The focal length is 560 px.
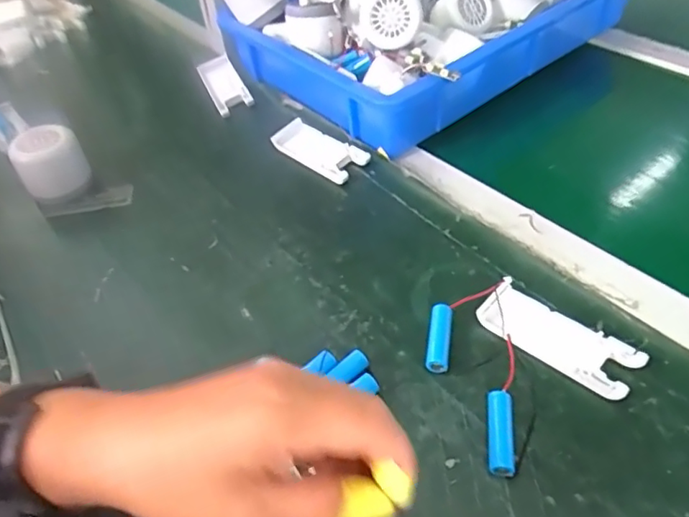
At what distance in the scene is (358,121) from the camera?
0.534 meters

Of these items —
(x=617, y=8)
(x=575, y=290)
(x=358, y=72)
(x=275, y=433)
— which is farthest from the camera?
(x=617, y=8)

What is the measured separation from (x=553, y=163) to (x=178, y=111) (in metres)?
0.421

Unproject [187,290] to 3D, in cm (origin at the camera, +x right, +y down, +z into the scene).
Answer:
(-12.5, 2.6, 44.6)

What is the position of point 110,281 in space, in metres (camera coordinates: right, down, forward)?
(-0.189, 0.019, 0.455)

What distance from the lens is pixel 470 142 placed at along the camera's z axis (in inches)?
22.51

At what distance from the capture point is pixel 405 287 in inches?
16.70

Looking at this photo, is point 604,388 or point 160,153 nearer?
point 604,388

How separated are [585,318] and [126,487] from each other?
31.1cm

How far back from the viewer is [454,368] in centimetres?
37.5

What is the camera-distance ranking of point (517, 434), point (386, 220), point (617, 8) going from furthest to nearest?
point (617, 8) > point (386, 220) > point (517, 434)

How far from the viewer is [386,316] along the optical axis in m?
0.409

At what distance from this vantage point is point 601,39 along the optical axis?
67.8 cm

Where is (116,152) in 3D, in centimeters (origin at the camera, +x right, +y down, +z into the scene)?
(-22.8, -10.6, 56.3)

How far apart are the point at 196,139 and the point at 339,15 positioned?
194 mm

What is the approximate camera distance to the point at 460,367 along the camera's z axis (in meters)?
0.375

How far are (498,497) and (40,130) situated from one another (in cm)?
49.1

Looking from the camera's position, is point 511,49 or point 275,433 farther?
point 511,49

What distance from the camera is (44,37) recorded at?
0.782 metres

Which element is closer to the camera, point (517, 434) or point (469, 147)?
point (517, 434)

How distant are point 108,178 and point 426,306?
0.335 m

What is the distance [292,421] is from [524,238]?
296 millimetres

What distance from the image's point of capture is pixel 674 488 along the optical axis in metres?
0.310
